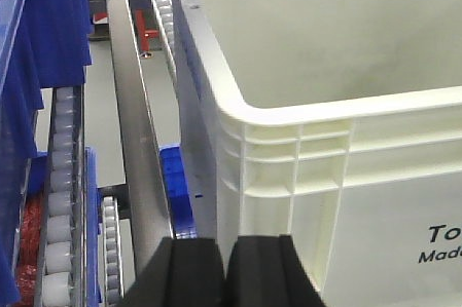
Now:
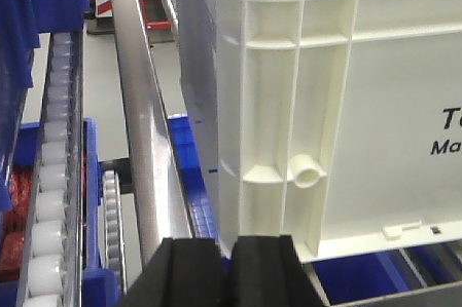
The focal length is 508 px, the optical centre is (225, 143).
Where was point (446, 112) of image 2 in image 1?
[432, 229]
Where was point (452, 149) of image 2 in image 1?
[438, 257]
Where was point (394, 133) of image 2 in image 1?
[384, 250]
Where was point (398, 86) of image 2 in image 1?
[387, 215]
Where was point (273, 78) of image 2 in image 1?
[270, 216]
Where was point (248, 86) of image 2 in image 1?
[247, 223]
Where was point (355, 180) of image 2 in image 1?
[348, 287]
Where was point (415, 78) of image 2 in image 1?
[402, 208]
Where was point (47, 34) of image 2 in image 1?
[50, 89]
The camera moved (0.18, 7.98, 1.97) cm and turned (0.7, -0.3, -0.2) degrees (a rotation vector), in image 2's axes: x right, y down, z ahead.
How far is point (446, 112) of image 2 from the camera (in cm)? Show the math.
Match in image 1: (432, 229)
Lens distortion: small
Corrected for the turn = (432, 229) rotated by (-0.7, 0.3, 0.2) degrees = (435, 236)
Disparity in y = 236 − 112 = 124 px
Pixels from centre = 236 − 143 = 93 px
Depth = (focal length × move down − pixels from centre × move ahead) / disparity = (508 × 7.98 − 93 × 1.97) / 124 = (4053.84 − 183.21) / 124 = 3870.63 / 124 = 31.2 cm
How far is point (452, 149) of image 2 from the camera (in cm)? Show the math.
Match in image 1: (438, 257)
Lens distortion: small
Corrected for the turn = (438, 257) rotated by (-0.7, 0.3, 0.2) degrees = (441, 265)
Disparity in y = 265 − 149 = 116 px
Pixels from centre = 265 − 143 = 122 px
Depth = (focal length × move down − pixels from centre × move ahead) / disparity = (508 × 7.98 − 122 × 1.97) / 116 = (4053.84 − 240.34) / 116 = 3813.5 / 116 = 32.9 cm
